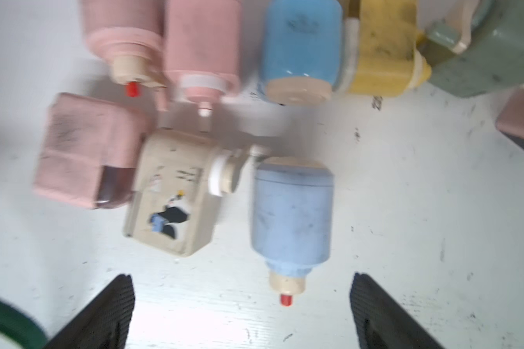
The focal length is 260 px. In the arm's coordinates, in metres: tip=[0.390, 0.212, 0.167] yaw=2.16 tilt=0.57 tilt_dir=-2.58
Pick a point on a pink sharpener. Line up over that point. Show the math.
Pink sharpener: pixel (95, 134)
Spot straight below the gripper: (242, 214)
Error right in the image ≈ -0.111 m
Error up in the image ≈ 0.064 m
Image right, in the arm's axes = (cos(yaw), sin(yaw)) = (cos(2.16), sin(2.16)) = (-0.556, 0.831)
Image up, in the arm's axes = (-sin(yaw), cos(yaw)) = (-0.831, -0.556)
Move = error right × image right + error up × image up = -0.111 × (-0.556, 0.831) + 0.064 × (-0.831, -0.556) = (0.009, -0.128) m
New position = tip + move = (0.390, 0.212) + (0.009, -0.128) = (0.399, 0.084) m
Distance to move = √(0.009² + (-0.128)²) = 0.128 m
Already lined up (within 0.02 m)? 0.128 ≥ 0.02, so no
